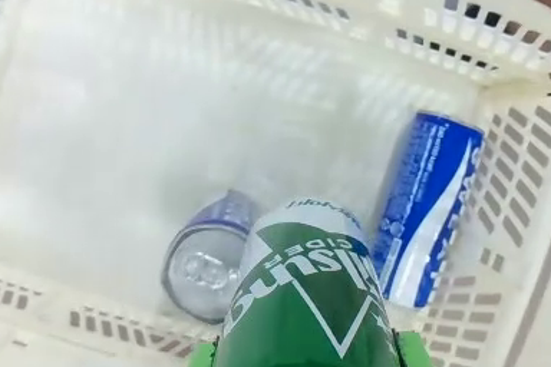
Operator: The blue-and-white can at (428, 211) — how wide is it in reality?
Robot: 50 mm
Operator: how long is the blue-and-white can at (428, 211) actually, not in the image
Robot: 126 mm
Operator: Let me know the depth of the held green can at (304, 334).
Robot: 119 mm
